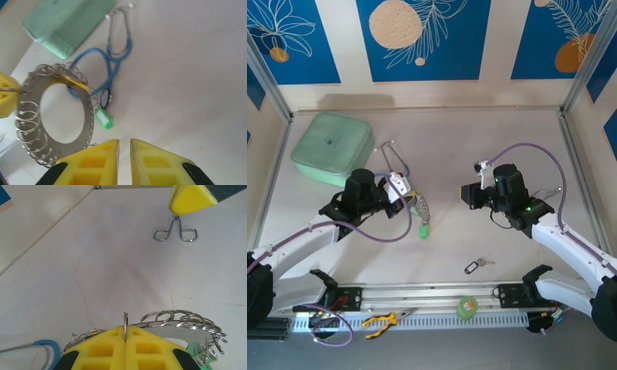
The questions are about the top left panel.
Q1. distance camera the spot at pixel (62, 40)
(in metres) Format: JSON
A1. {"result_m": 0.414}

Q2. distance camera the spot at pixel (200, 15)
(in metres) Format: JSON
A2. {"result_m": 0.302}

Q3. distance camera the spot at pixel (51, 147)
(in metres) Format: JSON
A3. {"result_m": 0.174}

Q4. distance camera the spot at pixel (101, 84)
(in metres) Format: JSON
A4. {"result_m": 0.331}

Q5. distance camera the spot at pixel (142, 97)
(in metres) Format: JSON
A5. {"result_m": 0.287}

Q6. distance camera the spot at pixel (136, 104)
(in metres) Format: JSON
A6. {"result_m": 0.289}

